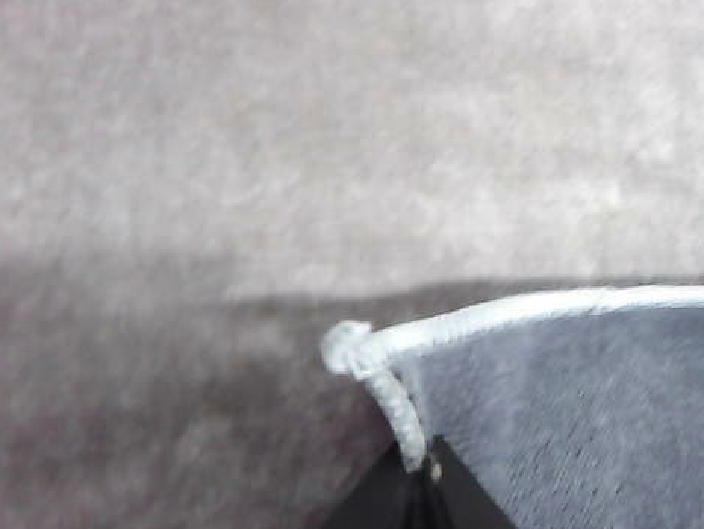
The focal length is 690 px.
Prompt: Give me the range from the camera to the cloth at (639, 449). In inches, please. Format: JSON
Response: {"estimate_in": 7.3}

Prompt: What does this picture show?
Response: It shows the corner of a bluish-grey piece of fabric with a white stitched edge, lying on a soft greyish surface next to a dark gripper tip.

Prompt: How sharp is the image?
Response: It is rather soft and blurry, especially in the background.

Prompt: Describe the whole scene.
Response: A bluish-grey fabric with a thick white border fills the lower right, and its corner ends in a small white knob of thread. Dark gripper tips reach in from the bottom edge near that corner. The background is a soft, fuzzy-looking surface, pale grey at the top and darker brownish grey at the lower left.

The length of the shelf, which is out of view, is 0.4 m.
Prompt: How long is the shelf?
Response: 0.4 m

